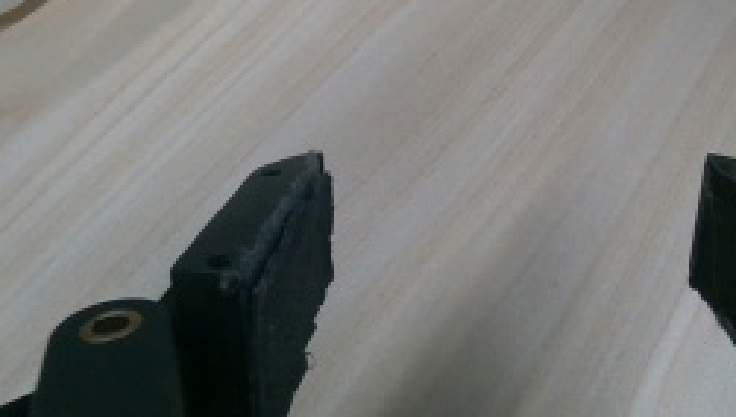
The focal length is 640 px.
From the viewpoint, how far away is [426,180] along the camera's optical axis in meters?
0.160

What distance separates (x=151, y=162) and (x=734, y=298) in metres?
0.132

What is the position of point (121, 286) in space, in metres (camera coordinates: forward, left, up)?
(0.151, 0.053, -0.017)

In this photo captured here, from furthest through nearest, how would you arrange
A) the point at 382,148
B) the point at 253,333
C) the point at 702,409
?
the point at 382,148, the point at 702,409, the point at 253,333

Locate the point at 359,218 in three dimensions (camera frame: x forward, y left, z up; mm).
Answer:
(156, 2, -2)

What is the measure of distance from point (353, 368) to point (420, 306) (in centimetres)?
2.0

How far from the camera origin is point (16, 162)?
163mm

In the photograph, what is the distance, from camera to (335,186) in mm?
160

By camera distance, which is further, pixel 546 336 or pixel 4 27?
pixel 4 27

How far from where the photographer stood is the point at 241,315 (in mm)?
72

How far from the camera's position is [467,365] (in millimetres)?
142

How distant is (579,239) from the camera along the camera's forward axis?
0.504 feet

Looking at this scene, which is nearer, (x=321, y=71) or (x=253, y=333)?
(x=253, y=333)

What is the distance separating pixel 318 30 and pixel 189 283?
121mm

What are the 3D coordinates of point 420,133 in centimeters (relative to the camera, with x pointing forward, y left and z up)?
(16.6, -1.4, 2.0)

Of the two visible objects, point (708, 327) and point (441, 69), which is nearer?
point (708, 327)

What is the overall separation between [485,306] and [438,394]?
2.2 cm

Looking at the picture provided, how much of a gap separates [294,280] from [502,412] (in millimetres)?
73

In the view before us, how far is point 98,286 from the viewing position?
0.151 metres

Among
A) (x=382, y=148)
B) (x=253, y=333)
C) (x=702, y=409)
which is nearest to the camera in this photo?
(x=253, y=333)

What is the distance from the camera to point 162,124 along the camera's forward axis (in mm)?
167

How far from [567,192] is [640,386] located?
4.9cm

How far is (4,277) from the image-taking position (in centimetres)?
15.2
